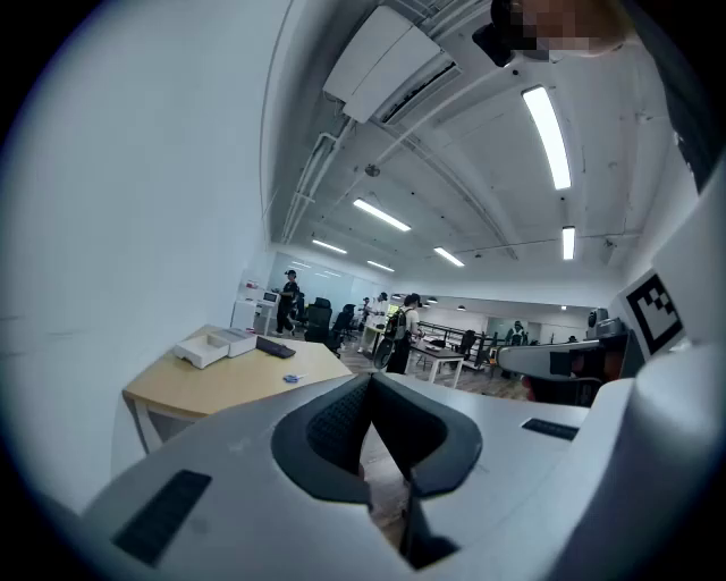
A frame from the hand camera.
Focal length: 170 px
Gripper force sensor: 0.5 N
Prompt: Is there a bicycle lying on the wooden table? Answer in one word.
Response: No

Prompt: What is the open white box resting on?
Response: The open white box is on the light wooden table.

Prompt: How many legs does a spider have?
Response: A spider has eight legs.

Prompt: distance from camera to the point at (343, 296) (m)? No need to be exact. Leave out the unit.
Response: 5.6

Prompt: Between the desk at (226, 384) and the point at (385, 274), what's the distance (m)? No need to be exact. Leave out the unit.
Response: 5.4

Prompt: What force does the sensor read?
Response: 0.5 N

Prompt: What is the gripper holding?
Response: Nothing, it's empty.

